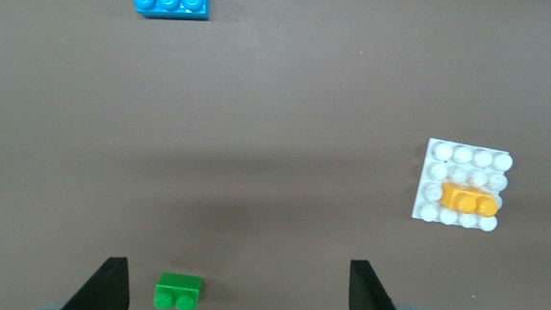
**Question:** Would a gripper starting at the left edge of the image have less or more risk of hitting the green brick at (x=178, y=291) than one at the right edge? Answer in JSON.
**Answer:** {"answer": "more"}

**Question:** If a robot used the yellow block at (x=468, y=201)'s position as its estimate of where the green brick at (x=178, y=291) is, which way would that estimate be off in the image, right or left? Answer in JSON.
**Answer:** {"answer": "right"}

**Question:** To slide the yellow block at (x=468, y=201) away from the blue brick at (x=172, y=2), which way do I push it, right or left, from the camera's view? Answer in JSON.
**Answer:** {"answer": "right"}

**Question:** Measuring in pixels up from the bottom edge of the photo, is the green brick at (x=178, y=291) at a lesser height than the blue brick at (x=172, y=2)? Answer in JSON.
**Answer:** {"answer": "yes"}

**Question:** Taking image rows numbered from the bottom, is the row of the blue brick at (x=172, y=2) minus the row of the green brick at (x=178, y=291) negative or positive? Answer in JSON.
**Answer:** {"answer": "positive"}

